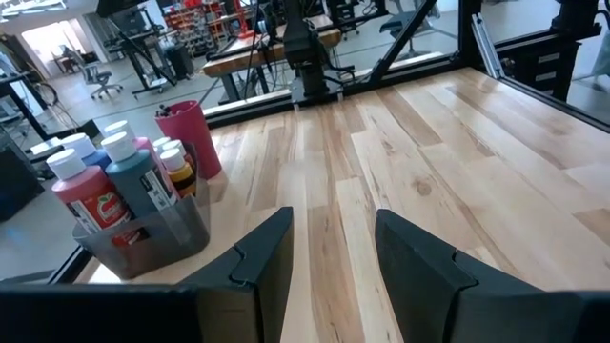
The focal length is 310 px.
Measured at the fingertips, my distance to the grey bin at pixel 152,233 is 31.9 centimetres.
